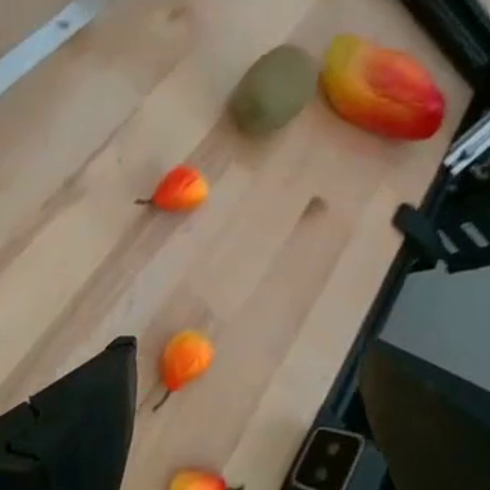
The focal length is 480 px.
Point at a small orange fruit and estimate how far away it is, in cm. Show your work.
Location: (180, 193)
Edges: (162, 180), (188, 210)
Span in pixels = √((188 - 162)² + (210 - 180)²) = 40 px
Actual span ≈ 2.5 cm
Depth = focal length × actual span / span in pixels = 480 × 2.5 / 40 = 30.0 cm
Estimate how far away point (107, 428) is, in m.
0.082
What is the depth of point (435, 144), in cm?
45.0
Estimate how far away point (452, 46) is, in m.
0.475
